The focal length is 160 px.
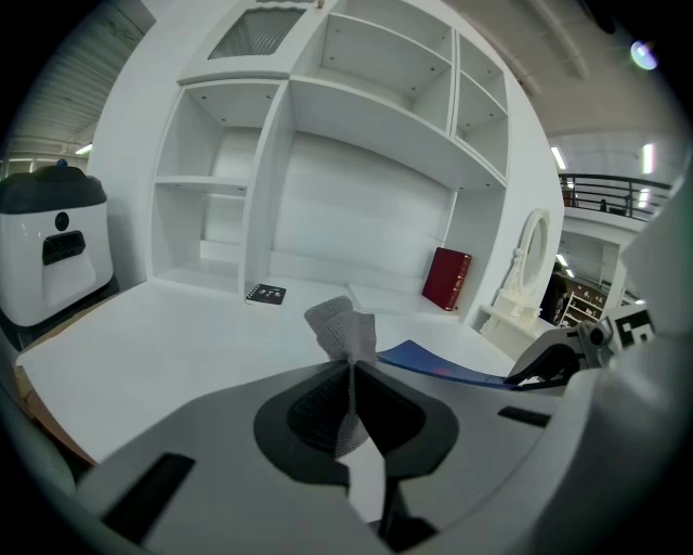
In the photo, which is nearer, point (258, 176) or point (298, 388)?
point (298, 388)

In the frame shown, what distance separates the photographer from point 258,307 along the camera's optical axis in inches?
12.83

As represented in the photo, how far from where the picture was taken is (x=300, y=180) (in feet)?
1.646

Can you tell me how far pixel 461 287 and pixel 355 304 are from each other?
1.366ft

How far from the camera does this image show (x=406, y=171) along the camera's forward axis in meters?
0.553

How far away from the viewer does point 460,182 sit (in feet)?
1.651

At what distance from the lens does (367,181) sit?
54.4 cm

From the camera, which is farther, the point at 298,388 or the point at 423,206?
the point at 423,206

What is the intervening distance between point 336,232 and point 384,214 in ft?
0.656

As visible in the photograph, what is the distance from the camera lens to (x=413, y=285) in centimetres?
68.3

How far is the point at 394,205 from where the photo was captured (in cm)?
58.9

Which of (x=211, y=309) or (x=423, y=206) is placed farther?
(x=423, y=206)

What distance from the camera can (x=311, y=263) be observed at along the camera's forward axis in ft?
1.861

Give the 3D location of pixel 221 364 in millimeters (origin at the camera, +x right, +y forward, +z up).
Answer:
(-170, 171, -115)

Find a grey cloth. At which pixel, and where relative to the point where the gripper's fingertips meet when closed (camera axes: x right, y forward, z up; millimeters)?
[340, 325], offset (-14, 11, 18)

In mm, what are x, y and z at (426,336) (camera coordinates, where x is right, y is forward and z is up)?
(194, 378, -146)

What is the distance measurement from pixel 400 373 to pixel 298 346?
209 millimetres

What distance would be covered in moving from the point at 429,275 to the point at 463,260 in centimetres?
17.6
